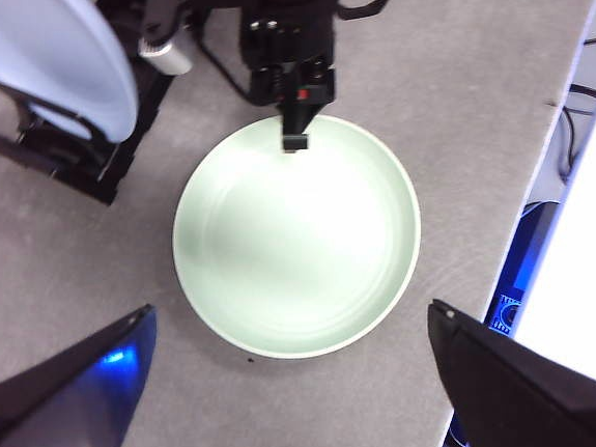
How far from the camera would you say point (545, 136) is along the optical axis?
37.8 cm

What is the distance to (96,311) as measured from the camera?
0.423 meters

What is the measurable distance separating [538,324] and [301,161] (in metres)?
0.231

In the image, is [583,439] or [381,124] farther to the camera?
[381,124]

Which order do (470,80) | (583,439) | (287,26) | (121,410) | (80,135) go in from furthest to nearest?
(80,135) → (470,80) → (287,26) → (121,410) → (583,439)

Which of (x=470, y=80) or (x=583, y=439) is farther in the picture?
(x=470, y=80)

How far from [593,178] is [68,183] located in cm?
44.0

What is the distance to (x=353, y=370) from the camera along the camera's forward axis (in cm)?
36.5

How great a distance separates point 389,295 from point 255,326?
112 millimetres

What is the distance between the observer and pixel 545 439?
8.3 cm

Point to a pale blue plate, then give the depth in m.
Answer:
(41,51), 0.411 m

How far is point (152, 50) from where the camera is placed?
0.285 m

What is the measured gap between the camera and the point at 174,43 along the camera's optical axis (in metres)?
0.292

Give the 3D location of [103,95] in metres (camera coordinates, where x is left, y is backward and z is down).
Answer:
(0.171, -0.413, -0.112)

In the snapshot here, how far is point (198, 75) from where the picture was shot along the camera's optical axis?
0.458m

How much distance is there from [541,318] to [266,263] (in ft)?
0.731

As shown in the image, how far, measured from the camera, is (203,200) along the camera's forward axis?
1.355 ft

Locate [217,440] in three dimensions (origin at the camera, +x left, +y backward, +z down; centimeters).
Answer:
(6.4, -37.5, 17.2)
